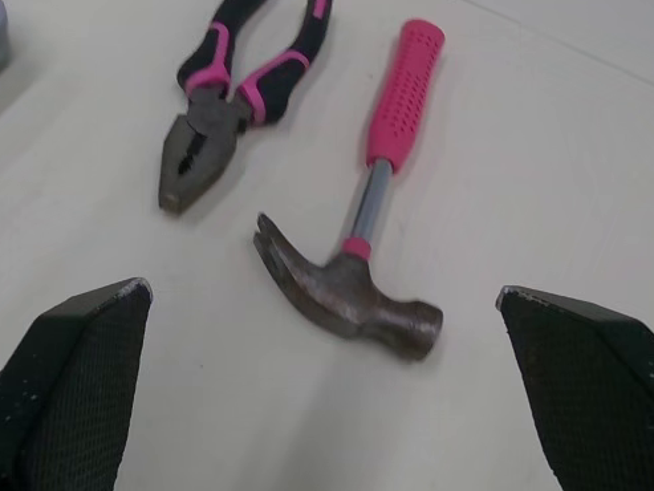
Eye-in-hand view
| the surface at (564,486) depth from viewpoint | 8.2 cm |
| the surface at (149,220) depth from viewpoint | 18.4 cm |
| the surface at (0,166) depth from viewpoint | 17.9 cm |
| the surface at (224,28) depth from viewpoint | 23.0 cm |
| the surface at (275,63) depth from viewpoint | 22.6 cm |
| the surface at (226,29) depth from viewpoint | 23.0 cm |
